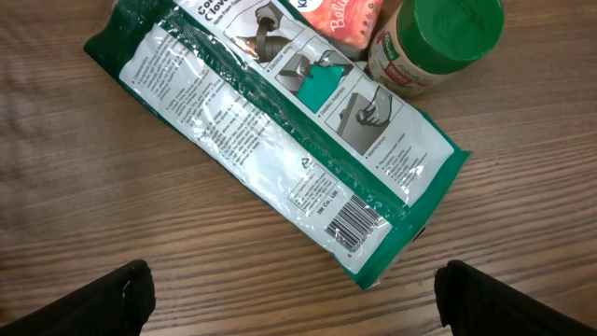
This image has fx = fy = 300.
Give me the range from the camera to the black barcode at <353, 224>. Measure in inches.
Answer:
9.1 in.
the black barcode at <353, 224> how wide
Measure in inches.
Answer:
1.4 in.
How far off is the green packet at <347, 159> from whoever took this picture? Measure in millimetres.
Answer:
224 mm.
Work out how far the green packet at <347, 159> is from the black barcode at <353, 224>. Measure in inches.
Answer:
2.0 in.
